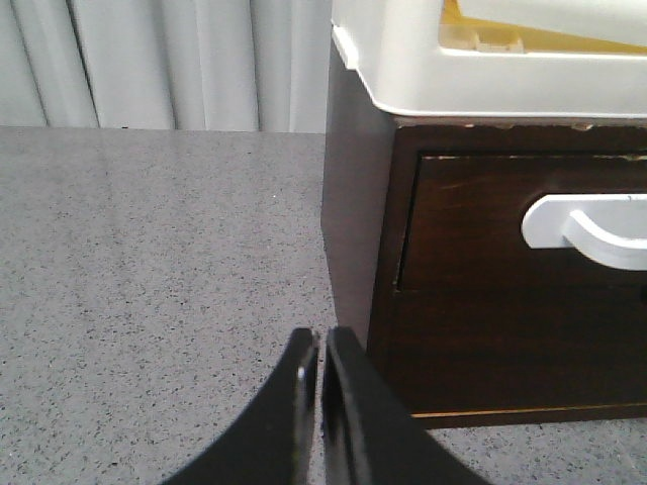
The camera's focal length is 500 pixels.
If the photo were rotated 360 degrees, which side would the white handle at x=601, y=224 end up on, left or right? -> right
Sweeping left in the camera image, does the gripper travel away from or toward the white handle? -> away from
